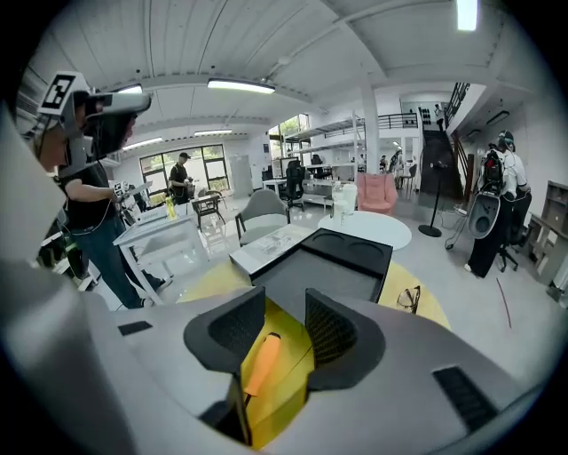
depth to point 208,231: 294 cm.
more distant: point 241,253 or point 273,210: Point 273,210.
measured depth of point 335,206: 56 cm.
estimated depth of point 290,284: 23 cm.
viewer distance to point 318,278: 24 cm.
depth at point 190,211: 95 cm.
